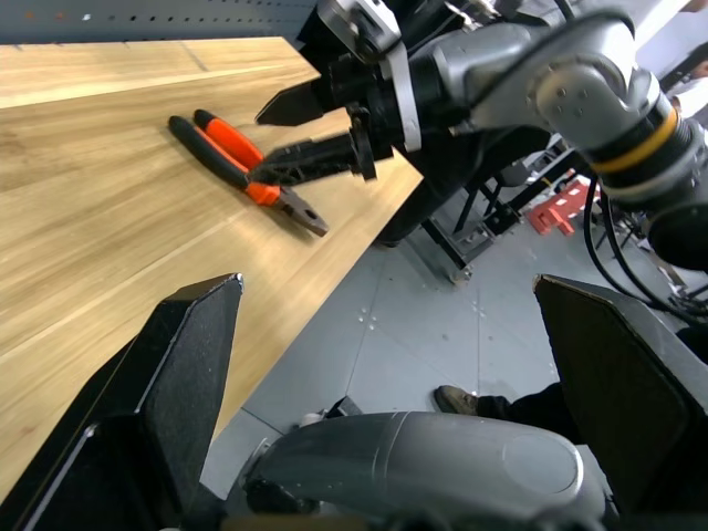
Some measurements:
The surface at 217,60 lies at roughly 46.5 centimetres from the camera.
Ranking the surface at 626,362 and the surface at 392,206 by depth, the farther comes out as the surface at 392,206.
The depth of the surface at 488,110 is 27.3 centimetres.
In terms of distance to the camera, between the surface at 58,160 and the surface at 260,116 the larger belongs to the surface at 260,116.
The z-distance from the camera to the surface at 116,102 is 32.9 centimetres.
